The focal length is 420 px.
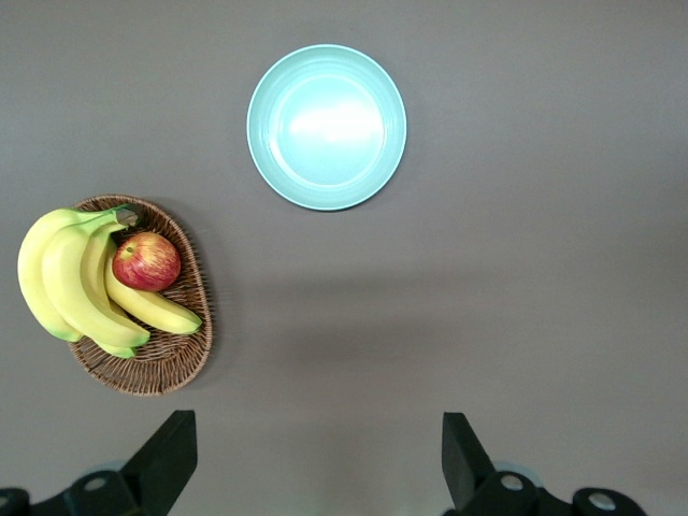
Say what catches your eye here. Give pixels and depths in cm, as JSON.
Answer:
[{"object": "brown table", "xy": [515, 268], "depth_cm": 56.1}, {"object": "plate", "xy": [328, 126], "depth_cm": 52.8}, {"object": "apple", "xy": [147, 261], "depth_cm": 51.2}, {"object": "wicker basket", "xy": [160, 355], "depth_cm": 58.4}]

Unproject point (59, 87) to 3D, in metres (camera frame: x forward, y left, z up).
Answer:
(0.533, 0.372, 0.226)

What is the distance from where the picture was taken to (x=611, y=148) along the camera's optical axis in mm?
530

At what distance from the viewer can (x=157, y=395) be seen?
0.566 meters

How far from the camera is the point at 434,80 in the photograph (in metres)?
0.521

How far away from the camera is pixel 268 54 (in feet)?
1.708

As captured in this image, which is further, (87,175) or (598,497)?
(87,175)

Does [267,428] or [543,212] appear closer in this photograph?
[543,212]

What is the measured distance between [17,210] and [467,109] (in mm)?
615

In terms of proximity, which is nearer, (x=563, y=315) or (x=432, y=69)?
(x=432, y=69)

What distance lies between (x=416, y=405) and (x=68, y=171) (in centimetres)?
57.8

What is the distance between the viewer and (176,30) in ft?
1.699

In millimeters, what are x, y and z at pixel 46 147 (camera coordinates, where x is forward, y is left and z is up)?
(548, 399, 152)

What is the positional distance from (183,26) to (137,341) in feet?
1.314

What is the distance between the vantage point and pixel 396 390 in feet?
1.956

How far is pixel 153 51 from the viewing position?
523 millimetres

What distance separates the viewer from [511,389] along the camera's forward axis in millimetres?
592

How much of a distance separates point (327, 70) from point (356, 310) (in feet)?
1.024
